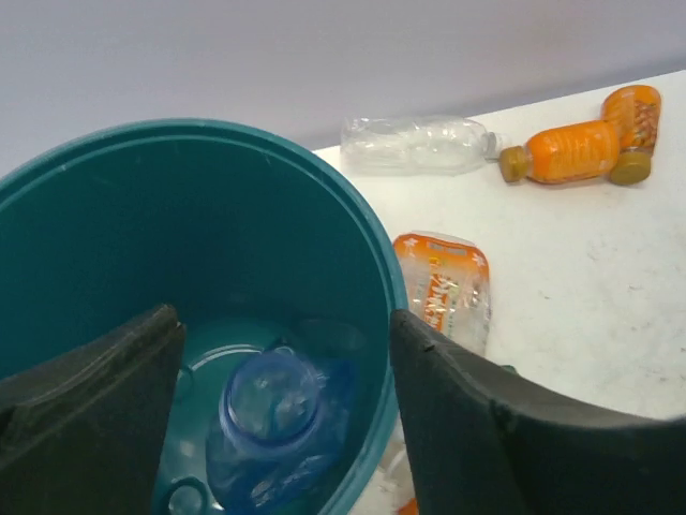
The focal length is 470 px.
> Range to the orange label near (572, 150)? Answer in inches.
21 in, roughly.
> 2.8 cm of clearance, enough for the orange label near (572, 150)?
no
